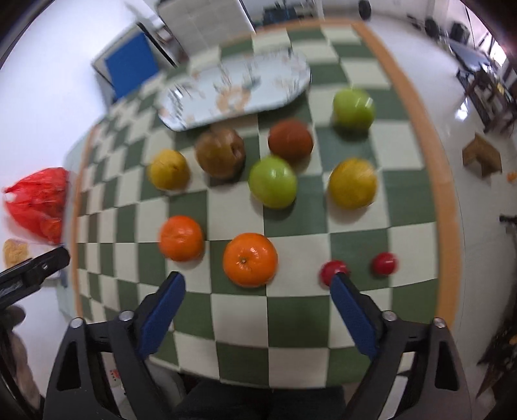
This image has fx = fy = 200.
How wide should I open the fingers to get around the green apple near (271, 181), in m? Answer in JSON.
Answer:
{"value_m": 0.050}
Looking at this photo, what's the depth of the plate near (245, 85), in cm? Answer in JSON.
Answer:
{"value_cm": 27.9}
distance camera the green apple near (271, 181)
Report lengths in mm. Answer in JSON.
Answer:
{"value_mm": 207}
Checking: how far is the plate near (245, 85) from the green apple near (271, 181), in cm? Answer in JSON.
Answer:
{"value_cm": 20.1}
